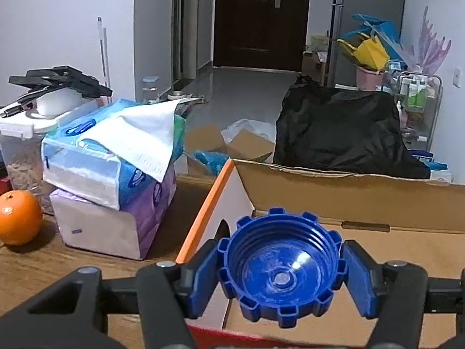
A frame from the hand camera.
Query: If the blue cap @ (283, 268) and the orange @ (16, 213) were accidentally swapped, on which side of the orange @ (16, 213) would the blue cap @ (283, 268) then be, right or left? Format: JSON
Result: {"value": "left"}
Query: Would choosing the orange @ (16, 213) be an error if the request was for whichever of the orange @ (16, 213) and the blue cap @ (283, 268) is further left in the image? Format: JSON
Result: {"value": "no"}
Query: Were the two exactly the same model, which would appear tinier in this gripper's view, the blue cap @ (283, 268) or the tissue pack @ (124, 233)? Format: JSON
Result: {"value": "the tissue pack"}
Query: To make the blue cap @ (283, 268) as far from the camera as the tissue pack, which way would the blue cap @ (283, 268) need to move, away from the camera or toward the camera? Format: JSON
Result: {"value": "away from the camera"}
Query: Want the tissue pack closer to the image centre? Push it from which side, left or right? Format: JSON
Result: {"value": "left"}
